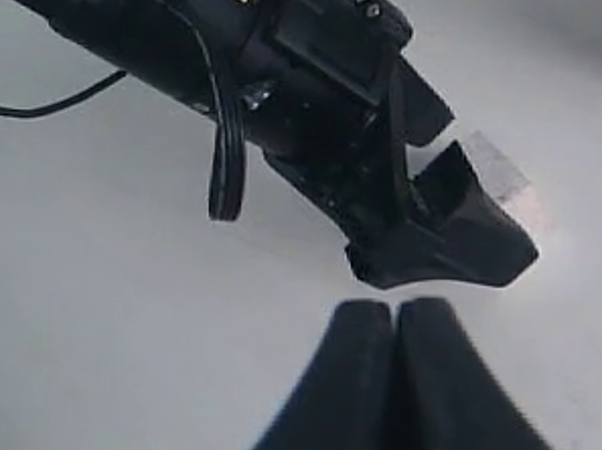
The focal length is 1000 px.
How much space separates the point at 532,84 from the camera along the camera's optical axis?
0.48 meters

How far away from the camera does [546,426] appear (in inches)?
15.96

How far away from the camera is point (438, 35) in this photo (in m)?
0.52

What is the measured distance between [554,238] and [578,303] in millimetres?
33

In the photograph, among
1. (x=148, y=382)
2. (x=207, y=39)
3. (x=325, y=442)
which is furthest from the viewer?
(x=148, y=382)

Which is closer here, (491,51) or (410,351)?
(410,351)

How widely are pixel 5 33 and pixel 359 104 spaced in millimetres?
467

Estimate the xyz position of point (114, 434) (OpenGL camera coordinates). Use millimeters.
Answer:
(-91, -101, -521)

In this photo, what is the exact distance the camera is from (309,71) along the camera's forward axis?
34.3 centimetres

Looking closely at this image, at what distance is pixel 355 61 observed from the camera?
34.6cm

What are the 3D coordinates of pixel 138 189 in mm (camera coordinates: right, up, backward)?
(-94, 21, -593)

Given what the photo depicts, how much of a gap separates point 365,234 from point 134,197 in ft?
0.82

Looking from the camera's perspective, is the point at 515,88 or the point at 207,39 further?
the point at 515,88

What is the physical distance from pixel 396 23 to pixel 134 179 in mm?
277

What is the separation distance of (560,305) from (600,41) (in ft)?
0.44

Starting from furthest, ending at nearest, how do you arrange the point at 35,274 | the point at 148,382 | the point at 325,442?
the point at 35,274 → the point at 148,382 → the point at 325,442

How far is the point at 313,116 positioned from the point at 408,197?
0.151 ft

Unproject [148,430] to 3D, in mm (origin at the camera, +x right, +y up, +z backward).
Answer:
(-73, -98, -512)

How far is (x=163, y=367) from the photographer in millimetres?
523

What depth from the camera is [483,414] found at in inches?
3.57

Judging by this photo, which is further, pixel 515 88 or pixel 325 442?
pixel 515 88

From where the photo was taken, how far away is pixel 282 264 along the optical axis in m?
0.51

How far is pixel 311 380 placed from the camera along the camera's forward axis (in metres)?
0.10
